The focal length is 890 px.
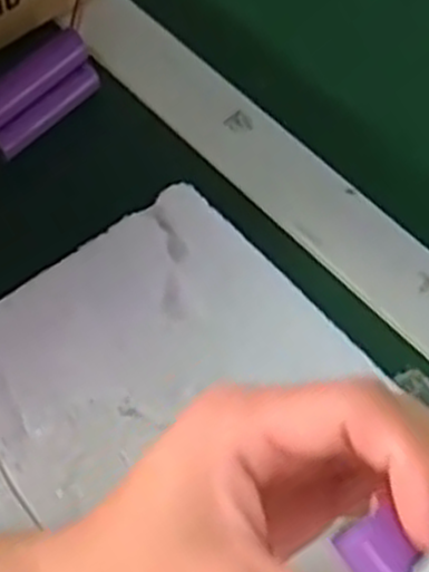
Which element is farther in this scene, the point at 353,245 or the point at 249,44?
the point at 249,44

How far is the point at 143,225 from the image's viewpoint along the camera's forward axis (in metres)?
0.403

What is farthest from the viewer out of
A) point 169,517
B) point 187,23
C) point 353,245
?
point 187,23

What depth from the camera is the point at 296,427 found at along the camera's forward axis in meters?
0.224

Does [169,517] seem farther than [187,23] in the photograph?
No

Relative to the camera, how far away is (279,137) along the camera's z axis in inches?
17.69

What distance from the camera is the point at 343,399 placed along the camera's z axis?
0.222 meters

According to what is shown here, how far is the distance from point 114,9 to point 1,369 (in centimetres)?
22.4

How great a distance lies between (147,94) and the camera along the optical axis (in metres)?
0.447

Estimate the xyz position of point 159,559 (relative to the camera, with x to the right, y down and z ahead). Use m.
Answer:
(-0.014, 0.071, 0.229)

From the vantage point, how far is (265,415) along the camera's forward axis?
0.226 meters

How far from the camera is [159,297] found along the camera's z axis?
380 millimetres

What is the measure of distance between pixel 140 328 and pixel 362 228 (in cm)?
11.9

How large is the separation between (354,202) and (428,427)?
210 mm

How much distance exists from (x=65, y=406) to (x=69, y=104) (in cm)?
16.8

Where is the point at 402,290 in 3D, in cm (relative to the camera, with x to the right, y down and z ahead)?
(8.3, 0.2, 40.5)

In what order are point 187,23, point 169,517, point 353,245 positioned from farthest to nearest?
point 187,23, point 353,245, point 169,517

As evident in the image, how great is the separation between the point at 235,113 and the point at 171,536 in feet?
0.893

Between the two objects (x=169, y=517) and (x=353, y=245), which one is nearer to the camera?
(x=169, y=517)

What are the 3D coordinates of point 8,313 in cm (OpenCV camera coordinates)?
(-8.9, 1.2, 37.8)

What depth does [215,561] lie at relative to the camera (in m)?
0.222

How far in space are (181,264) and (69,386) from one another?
74mm

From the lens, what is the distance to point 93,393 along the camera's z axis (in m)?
0.355
